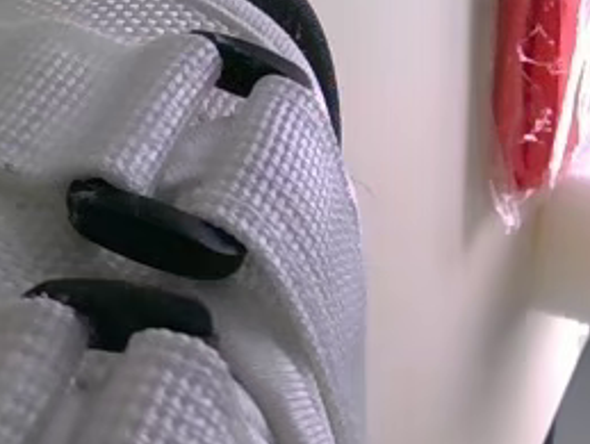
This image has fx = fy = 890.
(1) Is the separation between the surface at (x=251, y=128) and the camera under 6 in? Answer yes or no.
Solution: Yes
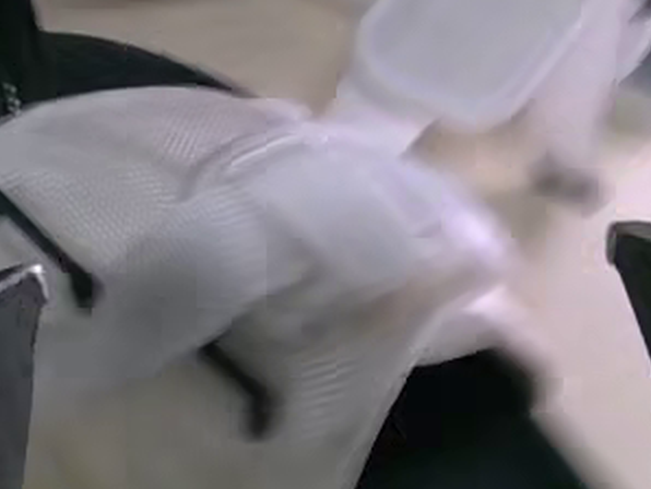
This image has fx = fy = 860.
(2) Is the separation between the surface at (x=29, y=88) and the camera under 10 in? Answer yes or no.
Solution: Yes
